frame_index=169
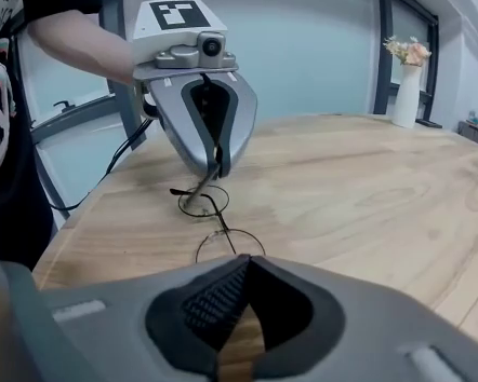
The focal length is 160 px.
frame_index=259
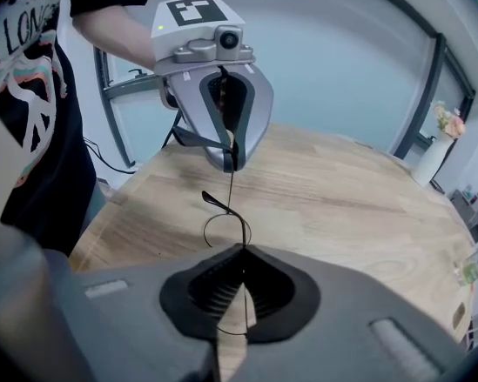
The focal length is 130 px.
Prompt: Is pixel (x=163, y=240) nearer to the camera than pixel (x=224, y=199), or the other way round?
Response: pixel (x=163, y=240)

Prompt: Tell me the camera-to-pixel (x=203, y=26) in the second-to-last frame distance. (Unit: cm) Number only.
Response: 11

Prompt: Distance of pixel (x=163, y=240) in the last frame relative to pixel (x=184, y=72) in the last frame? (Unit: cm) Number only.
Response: 18

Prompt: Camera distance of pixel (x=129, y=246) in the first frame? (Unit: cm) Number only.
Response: 14

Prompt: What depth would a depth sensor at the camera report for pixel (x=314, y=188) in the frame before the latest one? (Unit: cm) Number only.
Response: 20

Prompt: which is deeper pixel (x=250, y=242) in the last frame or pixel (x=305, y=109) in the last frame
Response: pixel (x=305, y=109) in the last frame

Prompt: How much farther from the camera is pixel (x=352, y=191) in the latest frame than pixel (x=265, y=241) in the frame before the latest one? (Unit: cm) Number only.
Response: 8

